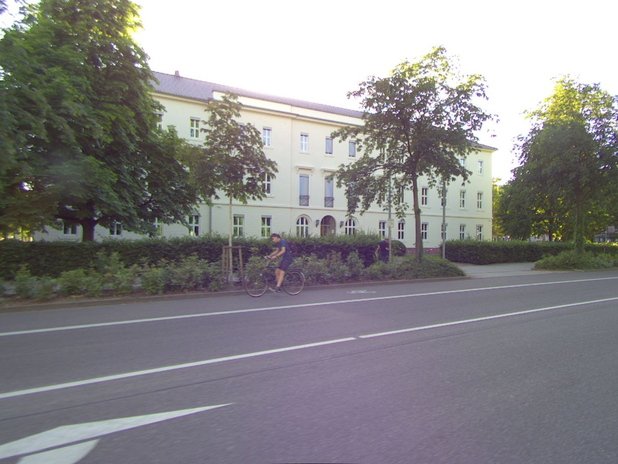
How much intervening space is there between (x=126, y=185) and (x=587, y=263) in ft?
85.9

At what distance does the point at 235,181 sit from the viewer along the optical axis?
13.1m

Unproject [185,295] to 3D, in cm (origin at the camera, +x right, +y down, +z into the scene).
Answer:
(-346, 172, 1080)

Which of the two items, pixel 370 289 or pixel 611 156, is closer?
pixel 370 289

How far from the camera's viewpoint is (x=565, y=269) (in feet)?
65.2

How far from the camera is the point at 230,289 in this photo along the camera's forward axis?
37.7 ft

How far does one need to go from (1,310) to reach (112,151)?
11382 millimetres

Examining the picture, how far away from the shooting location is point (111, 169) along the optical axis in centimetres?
1770

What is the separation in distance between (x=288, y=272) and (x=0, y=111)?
7.93 m

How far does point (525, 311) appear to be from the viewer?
7.47m

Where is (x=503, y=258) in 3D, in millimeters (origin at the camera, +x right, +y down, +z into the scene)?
(14690, 1947, 28395)

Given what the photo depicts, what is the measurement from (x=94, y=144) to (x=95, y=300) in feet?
42.2

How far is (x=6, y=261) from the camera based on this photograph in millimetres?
13754

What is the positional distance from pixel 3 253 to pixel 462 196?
45625mm

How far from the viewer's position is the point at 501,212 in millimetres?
40727

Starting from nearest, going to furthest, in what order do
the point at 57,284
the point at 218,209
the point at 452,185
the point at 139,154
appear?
the point at 57,284
the point at 139,154
the point at 218,209
the point at 452,185

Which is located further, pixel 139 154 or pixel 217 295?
pixel 139 154

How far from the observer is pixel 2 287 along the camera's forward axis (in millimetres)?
10301

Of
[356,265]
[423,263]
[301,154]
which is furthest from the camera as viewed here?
[301,154]

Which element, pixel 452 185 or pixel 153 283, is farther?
pixel 452 185

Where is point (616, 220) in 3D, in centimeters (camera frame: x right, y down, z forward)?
(3153, -117, 3822)

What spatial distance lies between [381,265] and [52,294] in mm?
11604

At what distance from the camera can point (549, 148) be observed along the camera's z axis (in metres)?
21.6
